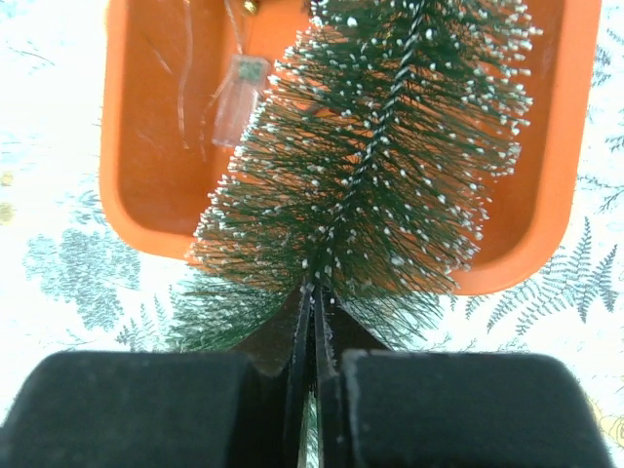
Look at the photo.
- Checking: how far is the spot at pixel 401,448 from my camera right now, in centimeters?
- Maybe 2.9 cm.
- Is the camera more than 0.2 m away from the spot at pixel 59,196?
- yes
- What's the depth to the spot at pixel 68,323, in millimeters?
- Its depth is about 398 mm.
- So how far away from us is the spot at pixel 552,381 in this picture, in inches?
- I'd estimate 1.3 in.
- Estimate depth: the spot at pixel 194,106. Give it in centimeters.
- Depth: 31.1 cm.
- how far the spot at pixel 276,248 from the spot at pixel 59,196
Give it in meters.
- About 0.358 m, straight-line.
